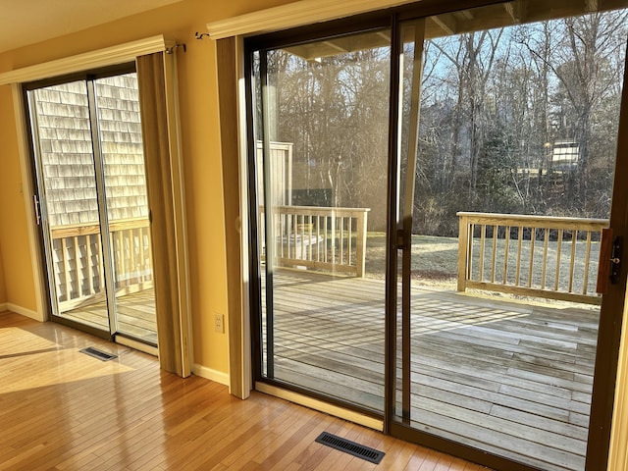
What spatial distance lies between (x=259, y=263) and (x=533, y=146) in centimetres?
163

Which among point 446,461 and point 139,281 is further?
point 139,281

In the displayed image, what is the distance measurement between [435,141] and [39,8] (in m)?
2.62

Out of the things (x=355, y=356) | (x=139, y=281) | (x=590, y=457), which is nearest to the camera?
(x=590, y=457)

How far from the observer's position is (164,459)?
6.88 feet

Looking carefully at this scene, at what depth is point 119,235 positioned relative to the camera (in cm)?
355

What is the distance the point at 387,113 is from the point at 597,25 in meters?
0.90

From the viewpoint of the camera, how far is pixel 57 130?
12.0 feet

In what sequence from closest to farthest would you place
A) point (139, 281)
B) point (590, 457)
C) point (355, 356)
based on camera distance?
1. point (590, 457)
2. point (355, 356)
3. point (139, 281)

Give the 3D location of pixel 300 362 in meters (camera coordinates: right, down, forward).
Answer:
(-0.08, 0.80, 2.68)

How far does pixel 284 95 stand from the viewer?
2475 millimetres

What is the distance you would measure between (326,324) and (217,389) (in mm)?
888

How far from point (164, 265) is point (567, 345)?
2.40m

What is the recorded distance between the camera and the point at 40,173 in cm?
377

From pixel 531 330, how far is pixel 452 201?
0.71m

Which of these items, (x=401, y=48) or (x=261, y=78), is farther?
(x=261, y=78)

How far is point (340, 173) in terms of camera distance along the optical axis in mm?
2320

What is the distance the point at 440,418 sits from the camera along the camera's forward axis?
224 cm

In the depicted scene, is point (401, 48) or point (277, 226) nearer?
point (401, 48)

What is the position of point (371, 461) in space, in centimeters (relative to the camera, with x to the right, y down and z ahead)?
(28, 110, 206)

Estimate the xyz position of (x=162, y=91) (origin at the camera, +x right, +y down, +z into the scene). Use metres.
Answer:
(-0.96, -0.91, 2.67)

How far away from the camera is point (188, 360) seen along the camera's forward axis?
294 centimetres

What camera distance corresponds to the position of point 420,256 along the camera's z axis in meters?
2.13
